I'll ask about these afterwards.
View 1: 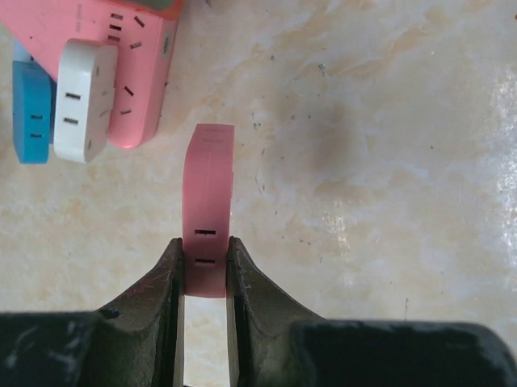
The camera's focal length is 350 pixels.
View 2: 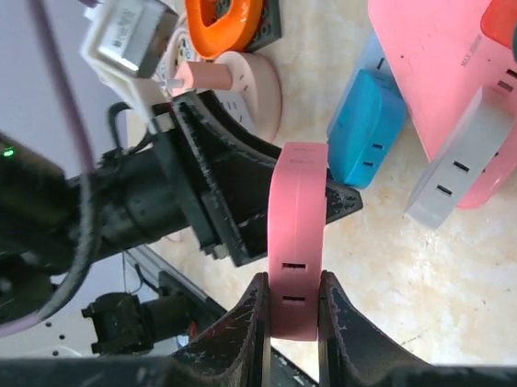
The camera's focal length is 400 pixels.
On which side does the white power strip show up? right
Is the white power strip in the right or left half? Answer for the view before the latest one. left
